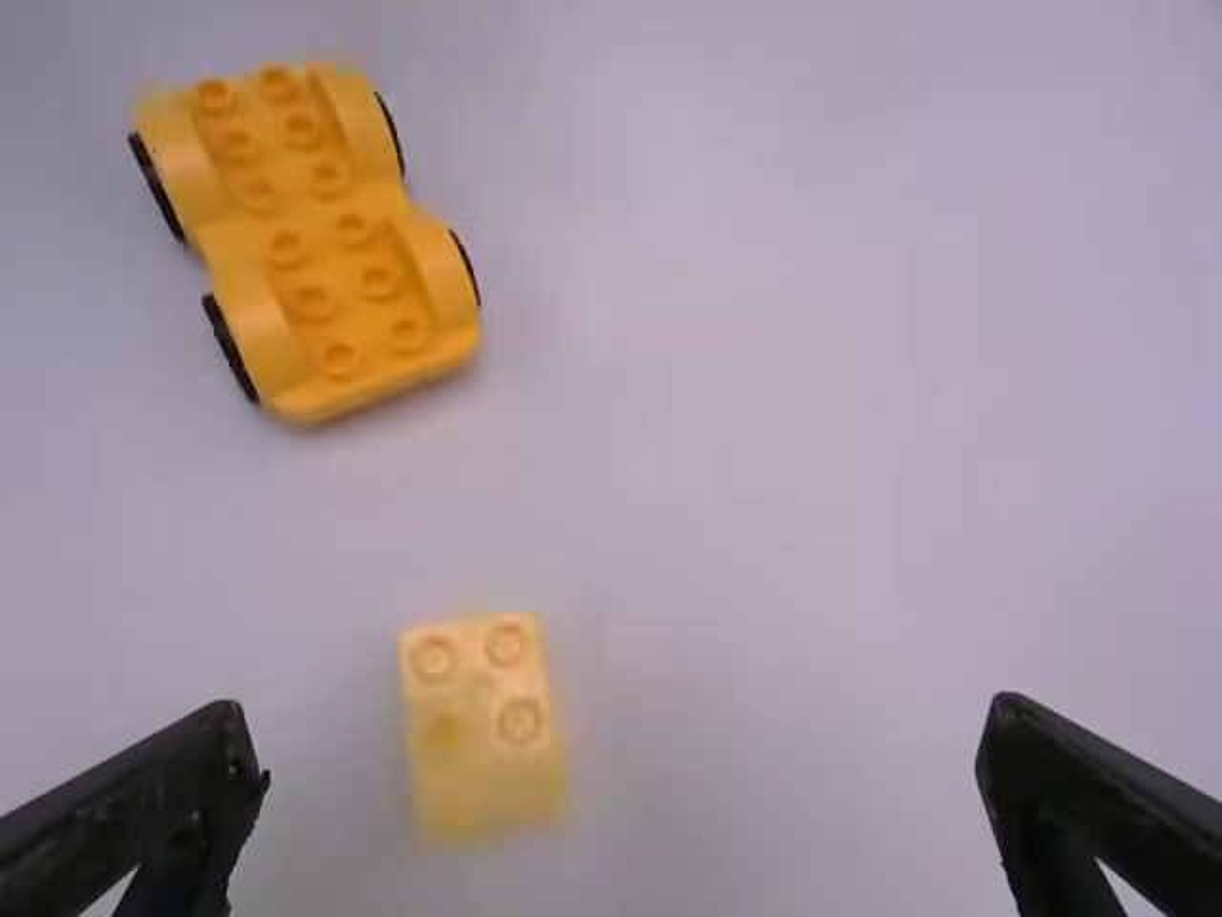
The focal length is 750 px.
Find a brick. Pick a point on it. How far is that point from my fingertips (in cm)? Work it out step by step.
Where the fingertips would meet: at (618, 742), depth ≈ 9.5 cm
Brick: at (480, 725), depth ≈ 15.6 cm
Forward = object depth − fingertip depth = 15.6 − 9.5 = 6.1 cm
Right of the fingertips ≈ -2.8 cm
Down from the fingertips ≈ 1.9 cm
Straight-line distance = √(forward² + right² + down²) = √(6.1² + (-2.8)² + 1.9²) = 7.0 cm
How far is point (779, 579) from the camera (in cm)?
20.5
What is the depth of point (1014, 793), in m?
0.087
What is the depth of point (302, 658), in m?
0.171
